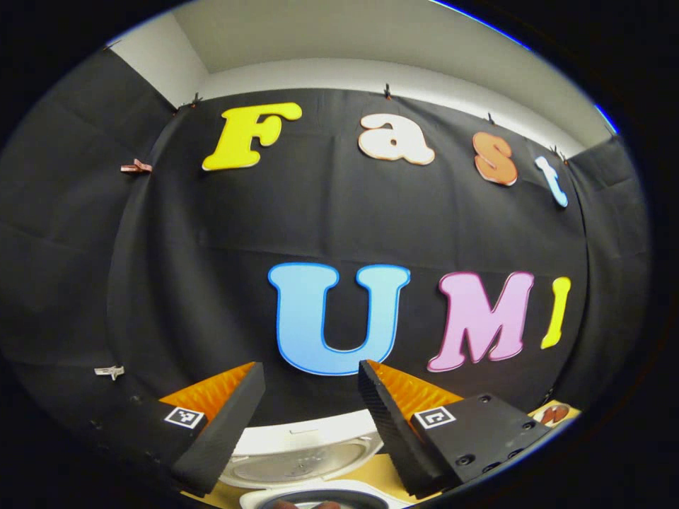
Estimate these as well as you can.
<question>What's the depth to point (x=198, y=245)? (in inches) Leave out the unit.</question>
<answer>19.1</answer>
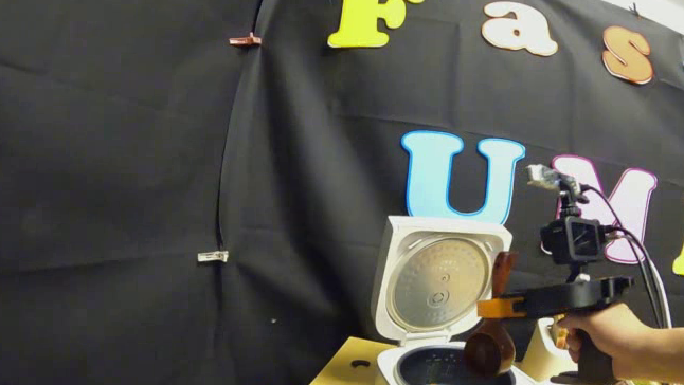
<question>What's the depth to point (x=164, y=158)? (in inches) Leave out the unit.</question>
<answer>27.9</answer>
